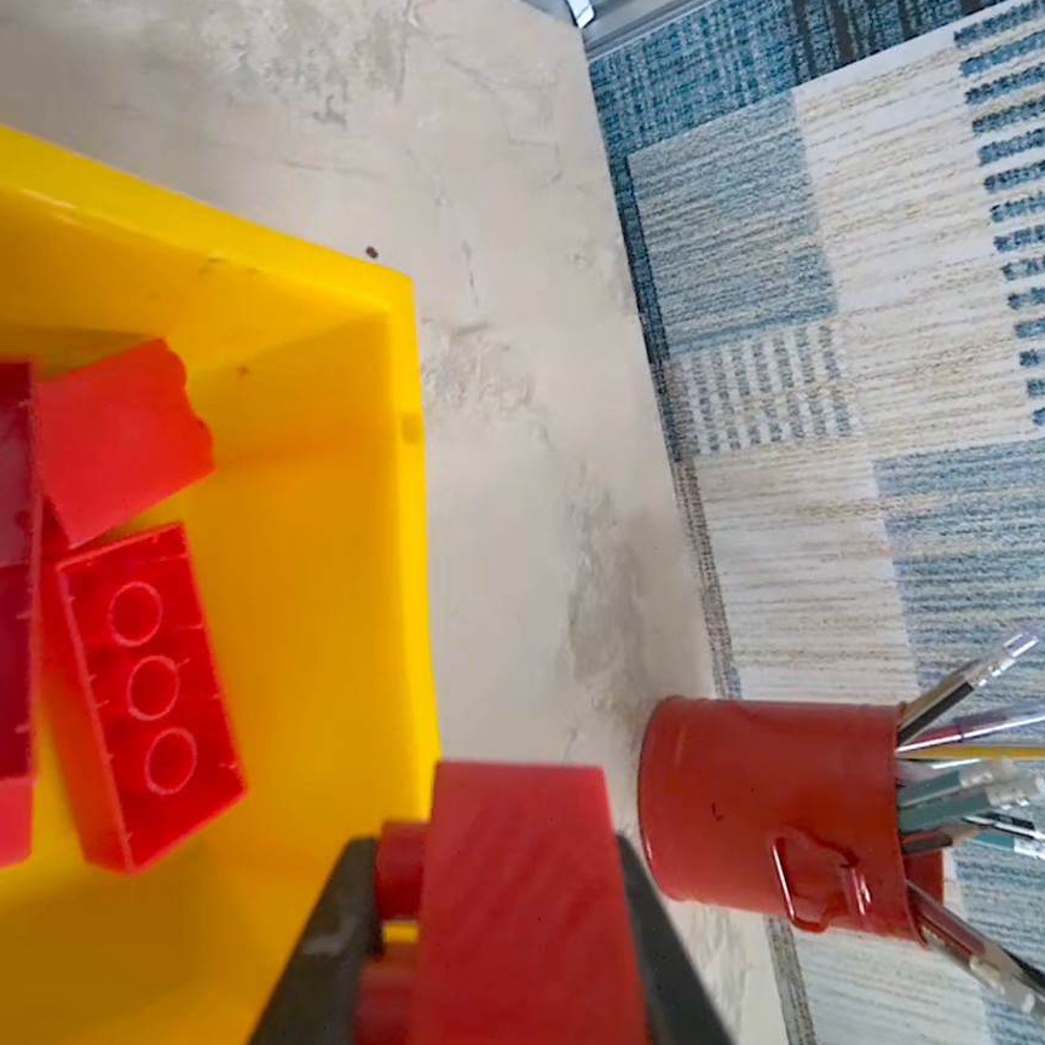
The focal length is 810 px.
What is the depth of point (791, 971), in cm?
54.7
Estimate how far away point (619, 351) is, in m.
0.455
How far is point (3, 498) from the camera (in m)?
0.133
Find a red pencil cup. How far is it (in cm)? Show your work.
Location: (765, 780)
Edges: (639, 813), (895, 822)
Size in the image = sqrt((895 - 639)**2 + (822 - 813)**2) = 256 px
Real size ~ 11.3 cm
Depth = focal length * real size / size in the image = 810 * 11.3 / 256 = 35.8 cm
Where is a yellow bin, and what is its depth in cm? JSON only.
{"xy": [32, 1008], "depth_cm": 16.8}
